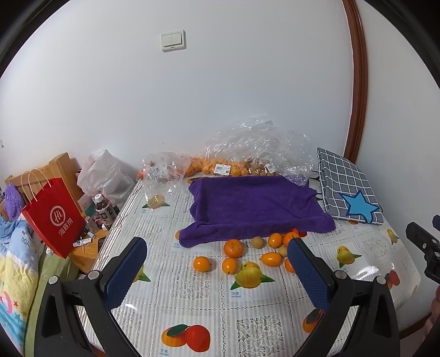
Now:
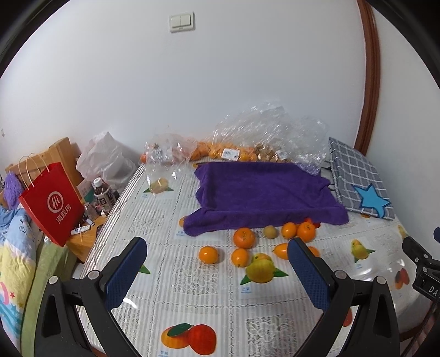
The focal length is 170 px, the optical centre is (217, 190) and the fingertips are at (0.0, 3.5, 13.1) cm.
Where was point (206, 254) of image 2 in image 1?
[199, 263]
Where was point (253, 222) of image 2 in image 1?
[242, 234]
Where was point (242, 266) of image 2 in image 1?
[232, 273]
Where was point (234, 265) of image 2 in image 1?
[225, 273]
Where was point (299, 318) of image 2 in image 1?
[285, 319]
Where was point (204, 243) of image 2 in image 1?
[198, 254]
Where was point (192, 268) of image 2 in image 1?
[188, 276]
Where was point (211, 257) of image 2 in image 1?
[204, 266]
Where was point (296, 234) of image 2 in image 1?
[282, 243]
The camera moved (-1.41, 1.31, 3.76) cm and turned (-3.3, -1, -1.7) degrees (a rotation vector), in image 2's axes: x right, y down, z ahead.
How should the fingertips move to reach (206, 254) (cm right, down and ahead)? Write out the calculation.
Match in image 1: (199, 263)
Lens distortion: small
With the camera's turn undone = (199, 263) rotated by (3.3, 1, 1.7) degrees = (200, 251)
Disparity in x = 200 − 206 = -6 px, too small to triangulate
Depth ≈ 27.4 cm
Right of the camera ≈ -1.9 cm
Down from the camera ≈ 10.9 cm
From the fingertips = (right, down, depth) − fingertips = (-1.9, 10.9, 27.4) − (0.0, 3.5, 13.1) = (-1.9, 7.4, 14.3) cm
Between the fingers? no
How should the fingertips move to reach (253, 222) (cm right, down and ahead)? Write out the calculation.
Match in image 1: (242, 234)
Lens distortion: small
With the camera's turn undone = (242, 234) rotated by (3.3, 1, 1.7) degrees = (244, 225)
Disparity in x = 244 − 253 = -9 px, too small to triangulate
Depth ≈ 34.0 cm
Right of the camera ≈ 7.4 cm
Down from the camera ≈ 6.6 cm
From the fingertips = (right, down, depth) − fingertips = (7.4, 6.6, 34.0) − (0.0, 3.5, 13.1) = (7.4, 3.1, 20.9) cm
Between the fingers? no
